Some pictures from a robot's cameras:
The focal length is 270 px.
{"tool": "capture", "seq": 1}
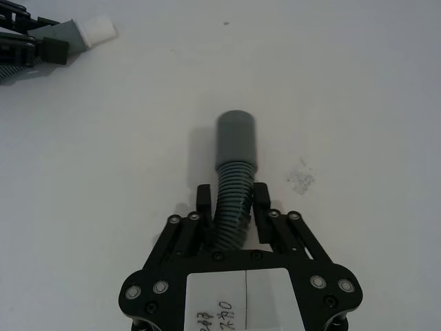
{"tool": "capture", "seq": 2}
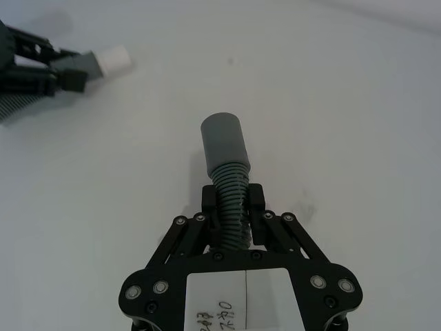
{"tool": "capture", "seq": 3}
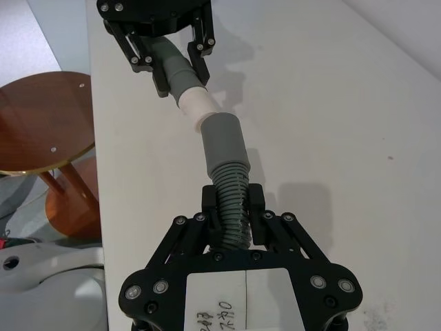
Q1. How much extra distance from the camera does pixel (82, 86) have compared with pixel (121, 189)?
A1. About 382 mm

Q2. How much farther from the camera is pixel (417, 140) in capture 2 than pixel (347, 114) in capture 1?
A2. 32 mm

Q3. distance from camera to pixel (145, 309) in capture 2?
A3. About 102 mm

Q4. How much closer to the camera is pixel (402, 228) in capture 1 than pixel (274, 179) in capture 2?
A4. 50 mm

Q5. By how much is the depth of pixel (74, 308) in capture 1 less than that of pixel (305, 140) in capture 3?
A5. 155 mm

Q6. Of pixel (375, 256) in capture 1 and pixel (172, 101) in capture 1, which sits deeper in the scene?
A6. Pixel (172, 101) in capture 1

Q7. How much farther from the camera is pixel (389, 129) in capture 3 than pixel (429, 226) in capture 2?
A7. 106 mm

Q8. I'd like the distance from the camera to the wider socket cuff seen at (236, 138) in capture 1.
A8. About 180 mm

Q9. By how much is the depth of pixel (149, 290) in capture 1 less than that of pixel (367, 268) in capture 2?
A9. 72 mm

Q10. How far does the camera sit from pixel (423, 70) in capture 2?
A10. About 259 mm

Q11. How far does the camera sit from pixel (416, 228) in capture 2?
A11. About 188 mm

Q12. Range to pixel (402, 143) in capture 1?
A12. About 187 mm

